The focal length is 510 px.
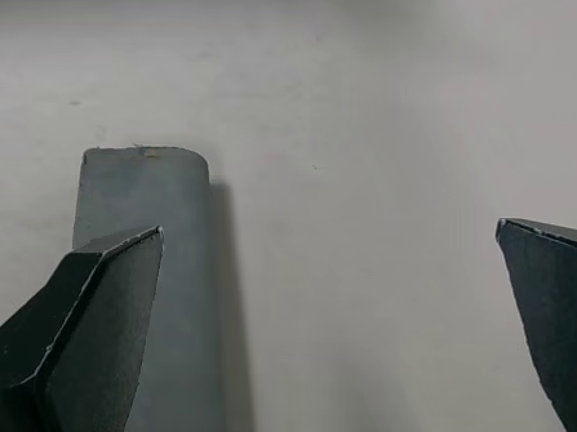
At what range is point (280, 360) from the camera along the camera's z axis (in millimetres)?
202

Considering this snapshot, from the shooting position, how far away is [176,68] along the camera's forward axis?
0.888 feet

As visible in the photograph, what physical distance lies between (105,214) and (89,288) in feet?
0.440

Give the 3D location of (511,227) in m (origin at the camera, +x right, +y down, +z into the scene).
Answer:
(0.043, 0.002, 0.099)

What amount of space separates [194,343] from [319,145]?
127 millimetres

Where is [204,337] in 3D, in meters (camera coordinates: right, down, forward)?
(-0.029, 0.042, 0.177)

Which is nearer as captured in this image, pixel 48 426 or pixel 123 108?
pixel 48 426

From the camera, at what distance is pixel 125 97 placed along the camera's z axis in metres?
0.254

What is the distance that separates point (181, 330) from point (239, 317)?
0.036 m

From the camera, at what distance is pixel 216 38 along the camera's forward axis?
0.288 metres

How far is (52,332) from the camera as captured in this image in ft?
0.210

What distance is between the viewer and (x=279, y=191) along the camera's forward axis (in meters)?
0.242

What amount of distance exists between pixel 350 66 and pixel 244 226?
128mm

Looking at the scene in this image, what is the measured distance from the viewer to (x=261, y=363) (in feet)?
0.657

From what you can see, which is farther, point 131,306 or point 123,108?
point 123,108

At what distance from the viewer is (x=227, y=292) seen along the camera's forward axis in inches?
8.46

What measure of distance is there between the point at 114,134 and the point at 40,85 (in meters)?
0.049

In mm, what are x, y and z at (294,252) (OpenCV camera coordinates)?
(3, 16, 226)

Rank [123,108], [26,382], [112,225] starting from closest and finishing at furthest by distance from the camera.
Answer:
1. [26,382]
2. [112,225]
3. [123,108]

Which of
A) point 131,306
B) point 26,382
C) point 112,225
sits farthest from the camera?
point 112,225

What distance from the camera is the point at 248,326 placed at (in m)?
0.208

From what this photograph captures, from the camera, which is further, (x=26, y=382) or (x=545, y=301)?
(x=545, y=301)
